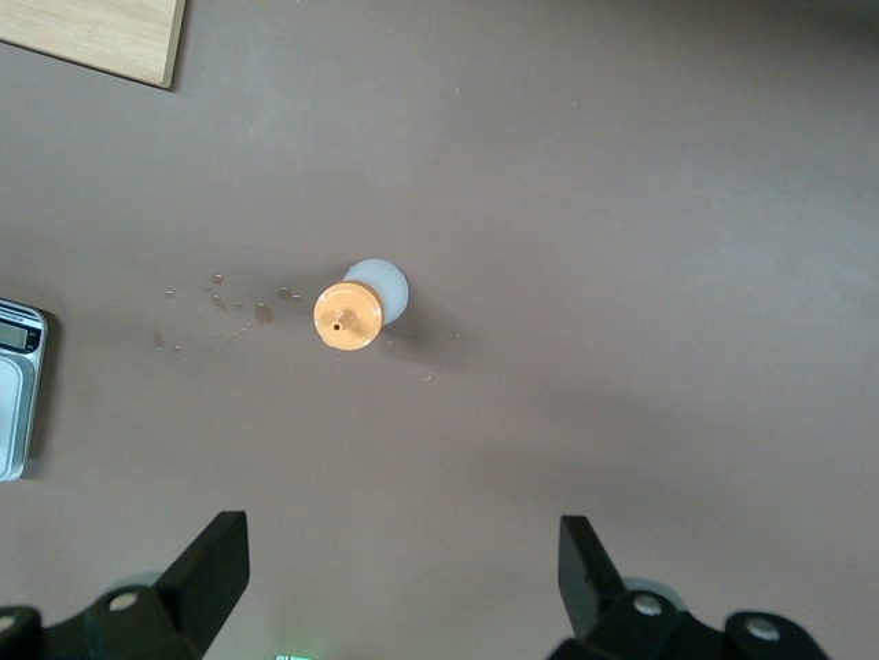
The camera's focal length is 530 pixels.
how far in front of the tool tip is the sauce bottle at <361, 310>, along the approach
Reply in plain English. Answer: 25.3 cm along the approach axis.
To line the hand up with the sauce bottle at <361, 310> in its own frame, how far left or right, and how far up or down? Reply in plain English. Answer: Move the gripper 4.9 cm left and 4.8 cm up.
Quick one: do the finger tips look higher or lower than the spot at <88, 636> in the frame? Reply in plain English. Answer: The finger tips are higher in the frame.
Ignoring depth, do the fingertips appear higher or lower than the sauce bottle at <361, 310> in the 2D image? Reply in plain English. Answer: In the 2D image, the fingertips appear lower than the sauce bottle at <361, 310>.
